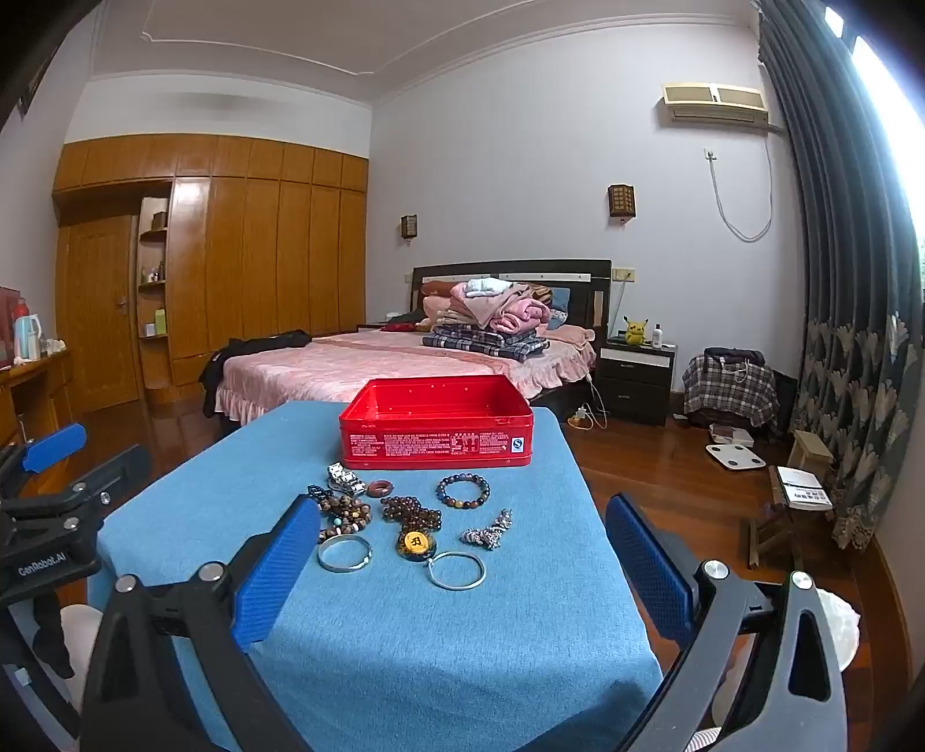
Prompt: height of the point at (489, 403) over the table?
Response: about 0.6 in

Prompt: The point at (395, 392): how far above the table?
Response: about 1.6 in

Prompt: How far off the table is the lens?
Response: about 8.2 in

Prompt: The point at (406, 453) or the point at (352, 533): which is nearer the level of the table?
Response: the point at (352, 533)

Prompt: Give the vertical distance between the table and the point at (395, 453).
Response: about 0.9 in

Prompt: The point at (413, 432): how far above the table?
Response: about 2.0 in

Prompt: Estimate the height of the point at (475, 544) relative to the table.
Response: about 0.0 in

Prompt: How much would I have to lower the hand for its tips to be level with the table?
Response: about 5.4 in

